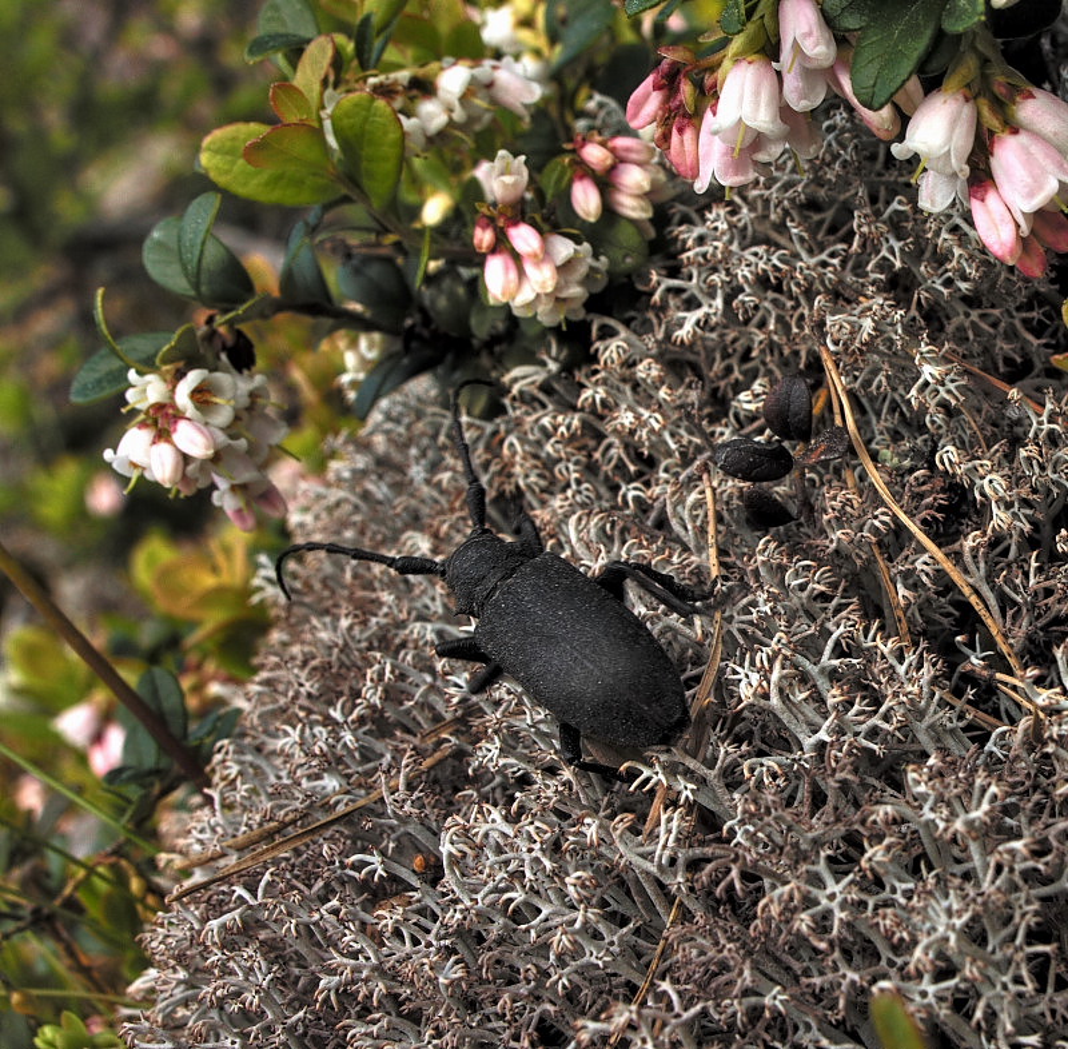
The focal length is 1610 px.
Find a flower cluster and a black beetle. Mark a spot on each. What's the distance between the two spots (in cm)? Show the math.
Flower cluster: at (203, 437), depth ≈ 14.3 cm
Black beetle: at (552, 629), depth ≈ 13.2 cm
Gap in the image plane ≈ 3.5 cm
Depth gap = 14.3 - 13.2 = 1.1 cm
Total distance = √(gap in the image plane² + depth gap²) = √(3.5² + 1.1²) = 3.7 cm
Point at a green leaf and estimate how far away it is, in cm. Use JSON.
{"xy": [262, 178], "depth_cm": 14.7}
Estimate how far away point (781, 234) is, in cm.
14.9
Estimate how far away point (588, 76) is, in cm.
17.2
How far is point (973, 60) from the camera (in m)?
0.12
